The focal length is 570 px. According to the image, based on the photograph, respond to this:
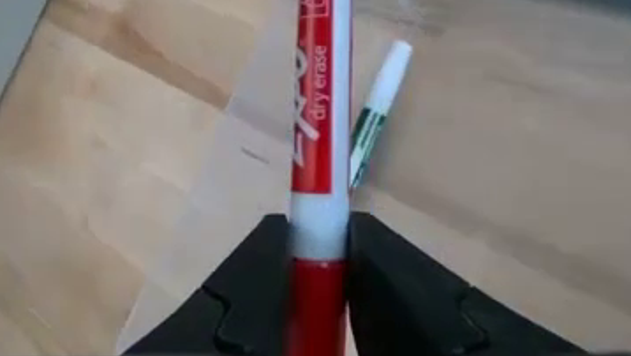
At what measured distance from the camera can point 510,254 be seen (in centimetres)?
20.7

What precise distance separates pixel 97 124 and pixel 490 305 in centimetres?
27.7

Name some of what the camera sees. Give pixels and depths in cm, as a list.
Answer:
- red-and-white marker [316, 32]: 9.6 cm
- green marker [378, 111]: 22.3 cm

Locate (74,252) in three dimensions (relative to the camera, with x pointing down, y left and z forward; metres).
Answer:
(0.040, 0.128, 0.296)

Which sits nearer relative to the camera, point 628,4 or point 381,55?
point 628,4

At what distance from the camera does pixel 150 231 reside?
27.6 centimetres

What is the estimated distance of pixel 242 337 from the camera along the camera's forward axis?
0.063 meters

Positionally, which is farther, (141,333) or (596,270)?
(141,333)

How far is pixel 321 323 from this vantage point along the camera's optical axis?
0.094 metres

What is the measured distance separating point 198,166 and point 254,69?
5.4cm

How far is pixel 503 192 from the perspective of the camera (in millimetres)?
211

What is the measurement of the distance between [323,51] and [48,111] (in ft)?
0.916

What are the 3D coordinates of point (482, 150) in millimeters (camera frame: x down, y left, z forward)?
(-10, -61, 216)

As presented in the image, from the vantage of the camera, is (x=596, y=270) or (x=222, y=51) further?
(x=222, y=51)

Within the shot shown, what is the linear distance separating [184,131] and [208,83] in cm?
2.7

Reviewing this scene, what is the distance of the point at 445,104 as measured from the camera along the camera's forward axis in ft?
0.736

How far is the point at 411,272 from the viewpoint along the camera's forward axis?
0.264 feet

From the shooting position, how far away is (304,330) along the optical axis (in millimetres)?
94
